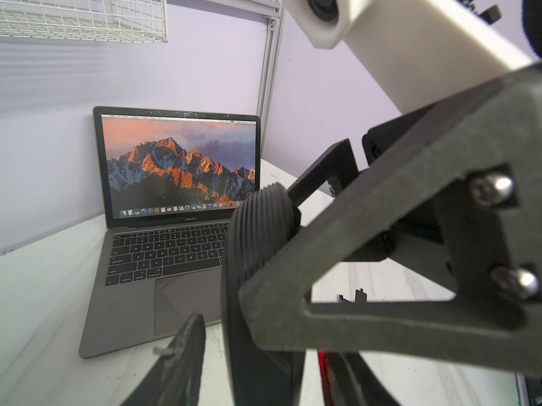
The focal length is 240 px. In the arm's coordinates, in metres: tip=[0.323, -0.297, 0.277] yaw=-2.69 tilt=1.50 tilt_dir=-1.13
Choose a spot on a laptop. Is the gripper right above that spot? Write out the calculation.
Laptop: at (180, 161)
Spot straight below the gripper: below the image
Gap right in the image ~ -0.150 m
Gap up in the image ~ 0.369 m
Image right, in the arm's axes = (cos(yaw), sin(yaw)) = (cos(-2.69), sin(-2.69)) = (-0.900, -0.436)
Image up, in the arm's axes = (-sin(yaw), cos(yaw)) = (0.436, -0.900)
Move = gap right * image right + gap up * image up = -0.150 * (-0.900, -0.436) + 0.369 * (0.436, -0.900) = (0.296, -0.267) m
Goal = tip + move = (0.323, -0.297) + (0.296, -0.267) = (0.619, -0.564) m
Distance to move = sqrt(0.296**2 + (-0.267)**2) = 0.399 m
Lined up (within 0.02 m)? 0.399 >= 0.02, so no
